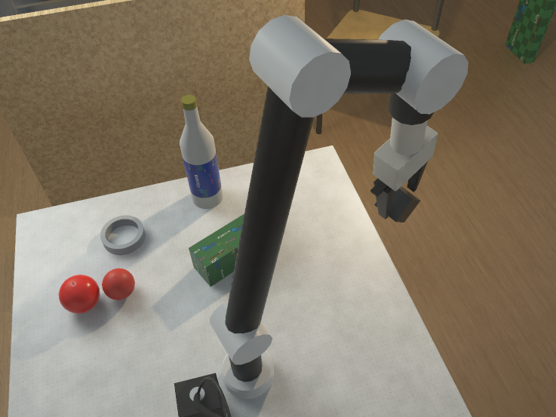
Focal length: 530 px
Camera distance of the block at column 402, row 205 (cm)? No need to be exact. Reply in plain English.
86 centimeters or so.
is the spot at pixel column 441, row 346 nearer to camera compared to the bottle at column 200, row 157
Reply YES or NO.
NO.
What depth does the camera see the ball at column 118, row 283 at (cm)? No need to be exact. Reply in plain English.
Maybe 109 centimeters.
